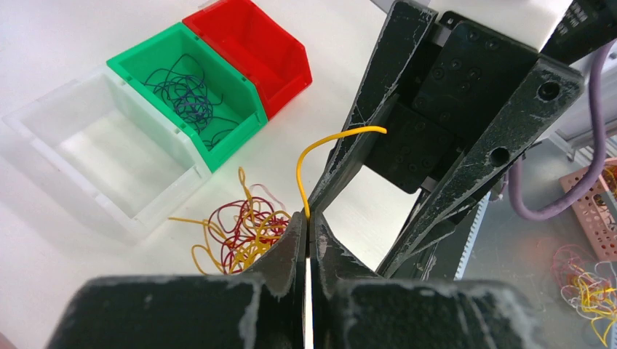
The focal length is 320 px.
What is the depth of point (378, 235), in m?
0.513
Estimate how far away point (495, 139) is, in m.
0.142
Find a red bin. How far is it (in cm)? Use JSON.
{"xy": [264, 52], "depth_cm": 54.0}
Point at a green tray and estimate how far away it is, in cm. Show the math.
Position in the image: (155, 54)
Endpoints: (146, 40), (245, 141)
Size in the image = sqrt((245 - 146)^2 + (141 - 40)^2) = 141 px
Physical size ≈ 18.3 cm
Distance = focal length * physical size / size in the image = 320 * 18.3 / 141 = 41.5 cm
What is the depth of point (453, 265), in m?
0.538
